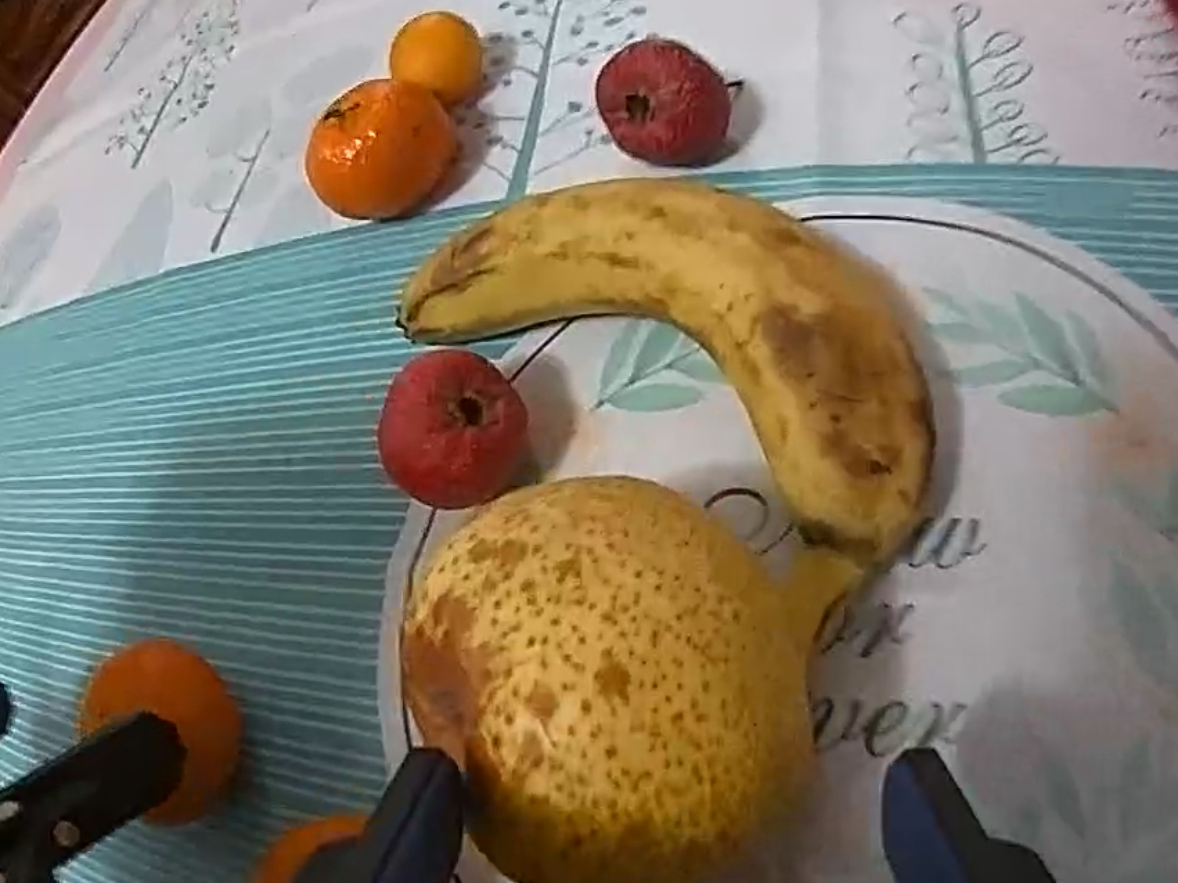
With depth measured from the camera, does `depth(the apple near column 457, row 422) > depth(the speckled yellow pear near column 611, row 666)` hold?
Answer:
Yes.
If objects were handed over in order from the top of the image to the bottom, which of the banana or the speckled yellow pear would be handed over first?
Answer:
The banana.
To get the apple sliding away from the banana, which side of it do I hit, left or right, camera view?
Answer:
Right.
With focus locked on the speckled yellow pear, does the apple sit behind the focus or in front of the focus?
Answer:
Behind the focus.
If the banana were spun around to face directly toward the apple, which side of the picture would it be facing, right or left?
Answer:
Left.
If this image were a map with north pointing up, which of the speckled yellow pear or the apple would lie further north?
Answer:
The apple.
